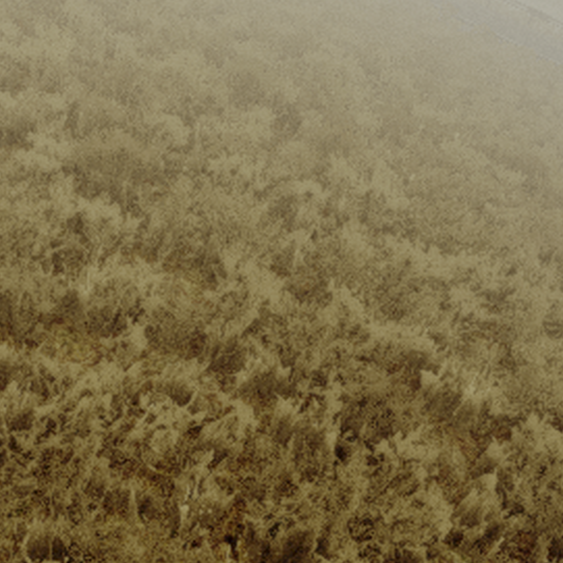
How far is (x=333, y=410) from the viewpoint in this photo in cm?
443

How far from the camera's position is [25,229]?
15.0 feet

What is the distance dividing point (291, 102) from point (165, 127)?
256 cm

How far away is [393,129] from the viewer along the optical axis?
32.6 ft

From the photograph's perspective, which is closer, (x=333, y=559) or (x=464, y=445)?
(x=333, y=559)

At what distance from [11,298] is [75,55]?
15.9 feet

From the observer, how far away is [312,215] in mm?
6631

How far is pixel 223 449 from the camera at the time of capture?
14.0 ft

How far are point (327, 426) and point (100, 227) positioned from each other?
233 centimetres

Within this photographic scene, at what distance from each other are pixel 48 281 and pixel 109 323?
51 centimetres

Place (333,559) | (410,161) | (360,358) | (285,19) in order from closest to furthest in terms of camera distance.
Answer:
1. (333,559)
2. (360,358)
3. (410,161)
4. (285,19)

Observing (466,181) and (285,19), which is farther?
(285,19)

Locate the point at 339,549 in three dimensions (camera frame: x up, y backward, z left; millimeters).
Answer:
(-1334, -3666, -304)

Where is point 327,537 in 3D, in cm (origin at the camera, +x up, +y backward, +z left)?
(-134, -385, -25)

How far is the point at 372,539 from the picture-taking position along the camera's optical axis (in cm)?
410

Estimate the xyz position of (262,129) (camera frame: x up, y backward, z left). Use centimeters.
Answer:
(173, -727, 21)

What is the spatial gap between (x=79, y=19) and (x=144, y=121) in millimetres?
3111

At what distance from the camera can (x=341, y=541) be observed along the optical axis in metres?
3.91

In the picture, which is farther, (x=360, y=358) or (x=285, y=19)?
(x=285, y=19)

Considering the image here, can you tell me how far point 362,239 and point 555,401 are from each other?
84.7 inches

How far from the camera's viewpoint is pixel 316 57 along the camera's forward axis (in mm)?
10489

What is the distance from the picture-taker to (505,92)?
14.2 metres

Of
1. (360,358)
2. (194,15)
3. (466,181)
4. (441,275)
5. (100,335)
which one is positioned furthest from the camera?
(194,15)
